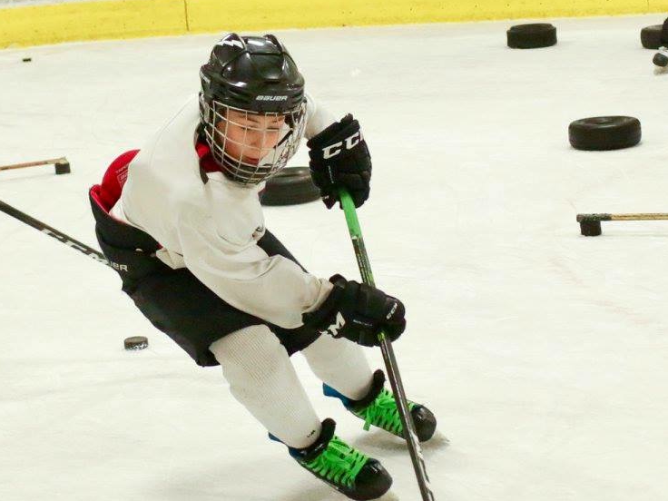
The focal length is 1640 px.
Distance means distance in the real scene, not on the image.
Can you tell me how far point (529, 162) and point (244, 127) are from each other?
3.33m

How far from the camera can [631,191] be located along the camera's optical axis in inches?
207

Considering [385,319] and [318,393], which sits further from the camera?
[318,393]

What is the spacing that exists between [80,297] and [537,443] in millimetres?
1722

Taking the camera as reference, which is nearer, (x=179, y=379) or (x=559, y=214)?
(x=179, y=379)

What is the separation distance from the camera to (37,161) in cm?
643

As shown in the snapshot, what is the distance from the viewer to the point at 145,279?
2.93 metres

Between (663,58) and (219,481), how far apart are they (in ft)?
15.7

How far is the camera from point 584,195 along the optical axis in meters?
5.25

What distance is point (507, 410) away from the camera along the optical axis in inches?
132

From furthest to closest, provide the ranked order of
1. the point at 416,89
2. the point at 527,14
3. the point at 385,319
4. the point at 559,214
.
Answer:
the point at 527,14 → the point at 416,89 → the point at 559,214 → the point at 385,319

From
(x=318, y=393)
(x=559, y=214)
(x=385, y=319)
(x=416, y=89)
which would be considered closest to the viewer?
(x=385, y=319)

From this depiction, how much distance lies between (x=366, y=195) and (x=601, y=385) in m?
0.76

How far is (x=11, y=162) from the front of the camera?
21.3 feet

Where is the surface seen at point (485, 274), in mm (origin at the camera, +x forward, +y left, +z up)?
(4430, -402, -64)

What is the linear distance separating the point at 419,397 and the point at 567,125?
3.07 meters

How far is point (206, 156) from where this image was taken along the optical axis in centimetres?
269

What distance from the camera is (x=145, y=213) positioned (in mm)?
2765

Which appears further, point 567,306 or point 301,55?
point 301,55

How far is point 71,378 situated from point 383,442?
90 cm

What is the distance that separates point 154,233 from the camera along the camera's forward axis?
110 inches

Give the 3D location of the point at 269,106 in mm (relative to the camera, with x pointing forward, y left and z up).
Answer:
(2554, 101, 224)

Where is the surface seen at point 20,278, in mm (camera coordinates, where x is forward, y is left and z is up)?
(4732, 913, -81)
